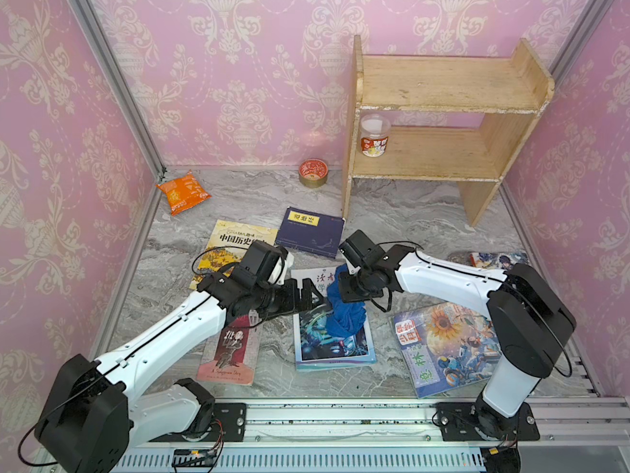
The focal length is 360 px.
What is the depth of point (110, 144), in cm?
98.7
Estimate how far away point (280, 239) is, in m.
1.037
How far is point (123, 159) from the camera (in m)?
1.056
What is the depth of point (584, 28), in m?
0.871
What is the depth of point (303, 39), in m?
0.929
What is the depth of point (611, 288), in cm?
81.1
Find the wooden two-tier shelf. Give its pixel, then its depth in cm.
(510, 92), 79.1 cm
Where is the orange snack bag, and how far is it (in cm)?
(183, 193), 111.7 cm
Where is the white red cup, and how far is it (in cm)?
(375, 129), 94.5 cm
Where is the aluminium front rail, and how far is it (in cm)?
(345, 439), 72.9 cm
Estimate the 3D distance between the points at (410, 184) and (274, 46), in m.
0.610
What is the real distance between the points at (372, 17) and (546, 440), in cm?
101.2
